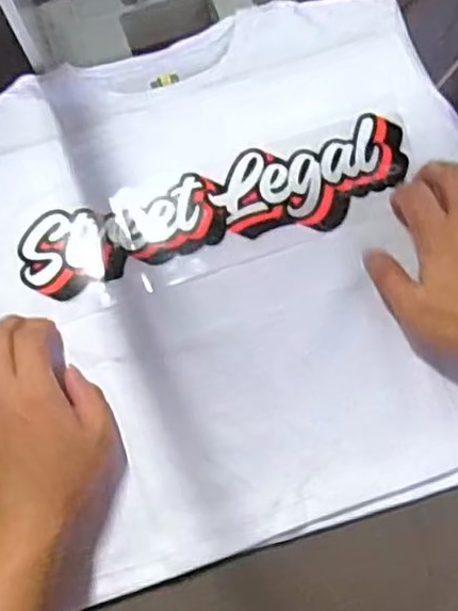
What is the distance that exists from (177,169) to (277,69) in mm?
123

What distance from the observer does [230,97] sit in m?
0.579

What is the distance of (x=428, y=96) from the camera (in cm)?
56.1

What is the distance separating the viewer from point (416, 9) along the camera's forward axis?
109.6 centimetres

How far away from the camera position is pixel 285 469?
465mm

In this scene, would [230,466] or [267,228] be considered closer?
[230,466]

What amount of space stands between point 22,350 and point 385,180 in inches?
11.77

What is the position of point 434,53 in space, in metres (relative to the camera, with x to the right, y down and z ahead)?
(0.333, -0.405, 1.133)

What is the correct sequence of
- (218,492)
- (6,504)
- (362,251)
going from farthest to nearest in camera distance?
(362,251), (218,492), (6,504)

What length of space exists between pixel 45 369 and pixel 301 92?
30.6cm

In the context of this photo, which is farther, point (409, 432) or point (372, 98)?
point (372, 98)

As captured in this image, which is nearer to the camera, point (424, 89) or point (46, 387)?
point (46, 387)

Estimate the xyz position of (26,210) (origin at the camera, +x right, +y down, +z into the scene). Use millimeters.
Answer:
(-158, -73, 549)

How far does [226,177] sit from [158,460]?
8.92 inches

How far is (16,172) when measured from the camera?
563mm

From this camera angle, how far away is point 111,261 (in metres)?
0.529

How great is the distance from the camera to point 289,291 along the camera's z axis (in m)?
0.510

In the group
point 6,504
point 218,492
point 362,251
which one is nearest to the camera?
point 6,504

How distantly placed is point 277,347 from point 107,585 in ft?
0.667

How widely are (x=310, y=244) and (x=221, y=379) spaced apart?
0.407ft

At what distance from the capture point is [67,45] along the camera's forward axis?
2.539ft

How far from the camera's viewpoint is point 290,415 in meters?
0.478

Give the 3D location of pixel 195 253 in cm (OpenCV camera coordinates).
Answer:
(-2.5, -3.9, 52.7)
